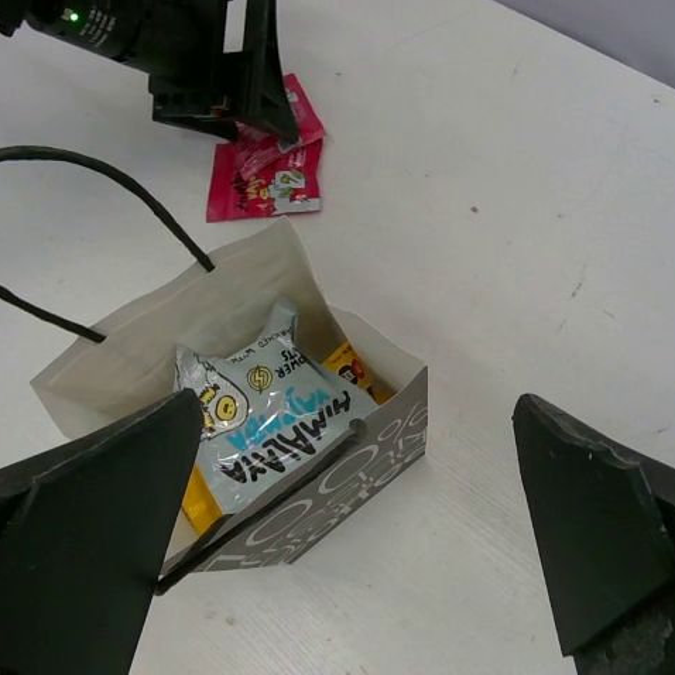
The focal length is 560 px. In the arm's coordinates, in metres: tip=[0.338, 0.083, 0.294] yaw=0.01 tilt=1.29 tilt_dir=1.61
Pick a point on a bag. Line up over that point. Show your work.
Bag: at (115, 372)
Spot straight below the gripper: (398, 514)
Error right in the image ~ -0.122 m
Error up in the image ~ 0.042 m
Image right, in the arm's axes = (cos(yaw), sin(yaw)) = (cos(0.01), sin(0.01)) = (1.000, 0.010)
Image up, in the arm's axes = (-sin(yaw), cos(yaw)) = (-0.010, 1.000)
Move = error right * image right + error up * image up = -0.122 * (1.000, 0.010) + 0.042 * (-0.010, 1.000) = (-0.122, 0.041) m
Goal = tip + move = (0.338, 0.083) + (-0.122, 0.041) = (0.216, 0.124) m
Length of the move = sqrt((-0.122)**2 + 0.041**2) = 0.129 m
Lined up to begin with (within 0.02 m)? 0.129 >= 0.02, so no
